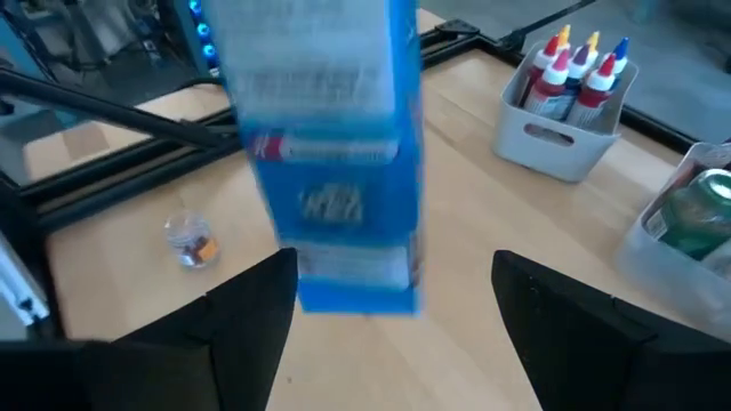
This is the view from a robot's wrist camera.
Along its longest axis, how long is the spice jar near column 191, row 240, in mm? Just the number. 61
